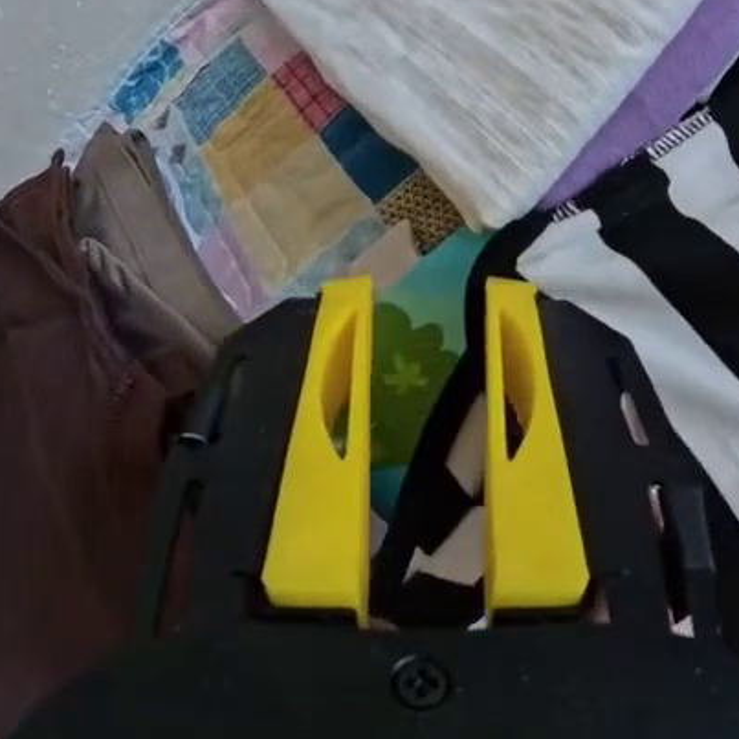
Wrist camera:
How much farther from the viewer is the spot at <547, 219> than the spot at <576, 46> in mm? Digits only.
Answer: 63
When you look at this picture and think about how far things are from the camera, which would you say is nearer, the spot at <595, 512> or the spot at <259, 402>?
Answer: spot at <595, 512>
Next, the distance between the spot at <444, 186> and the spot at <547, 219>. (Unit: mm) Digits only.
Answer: 60
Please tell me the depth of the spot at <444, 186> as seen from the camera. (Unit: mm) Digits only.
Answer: 241
